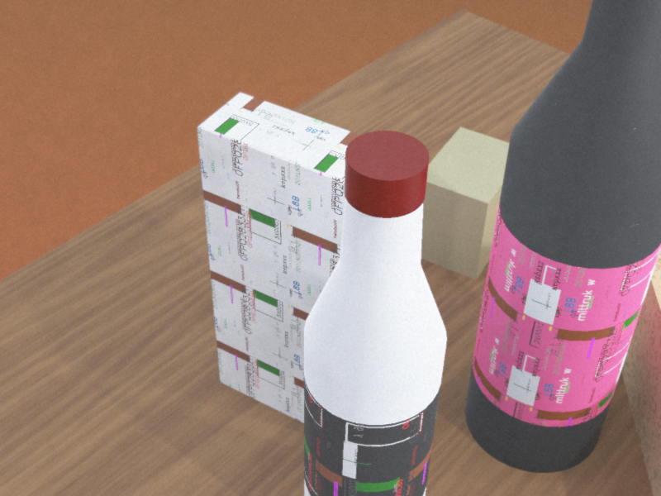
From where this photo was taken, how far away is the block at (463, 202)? Looking through the camera, the block at (463, 202) is about 23.8 in away.
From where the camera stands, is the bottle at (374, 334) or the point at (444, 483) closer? Of the bottle at (374, 334) and the point at (444, 483), the shallower in depth is the bottle at (374, 334).
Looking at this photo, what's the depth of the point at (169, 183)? The camera sees the point at (169, 183) at a depth of 27.9 in.
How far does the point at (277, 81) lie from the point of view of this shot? The point at (277, 81) appears at a camera distance of 96.8 in.
